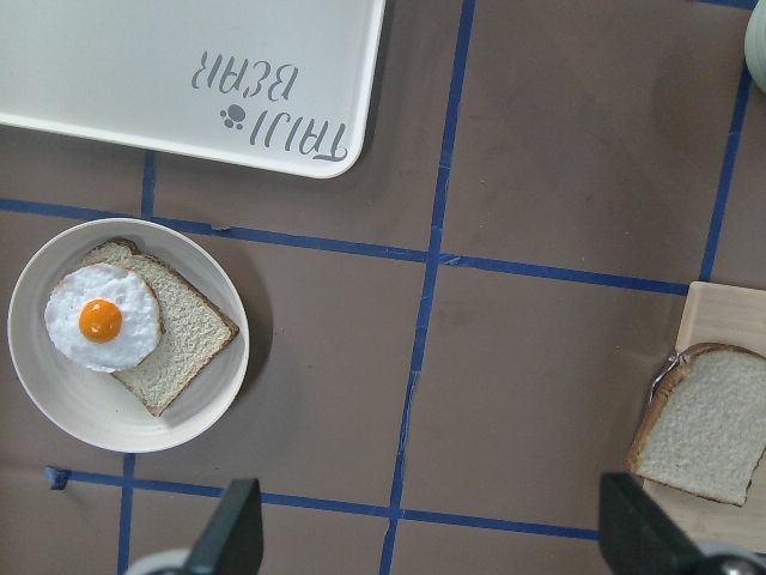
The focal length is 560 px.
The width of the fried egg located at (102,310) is 9.5 centimeters.
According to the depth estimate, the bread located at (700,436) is 48.0 centimeters from the camera.
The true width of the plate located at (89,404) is 19.8 centimeters.
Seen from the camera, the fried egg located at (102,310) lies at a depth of 44.9 centimeters.
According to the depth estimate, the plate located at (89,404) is 48.7 centimeters from the camera.
